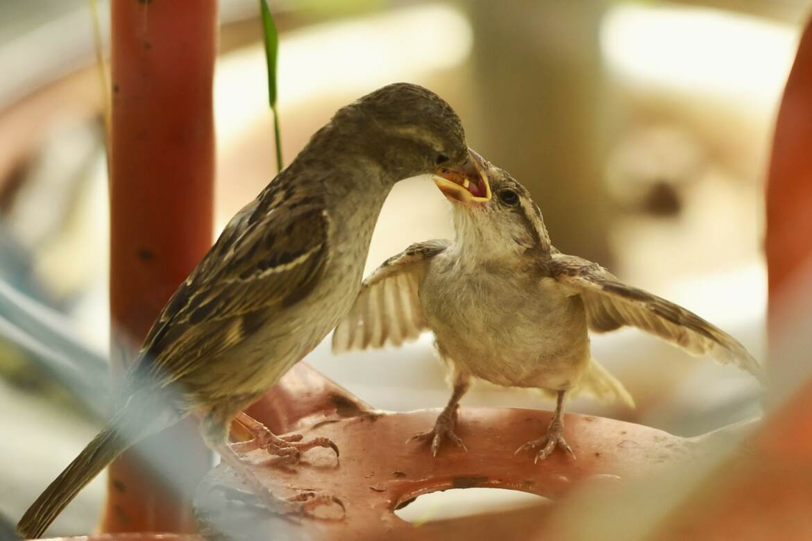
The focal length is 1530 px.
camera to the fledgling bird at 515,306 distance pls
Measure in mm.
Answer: ~383mm
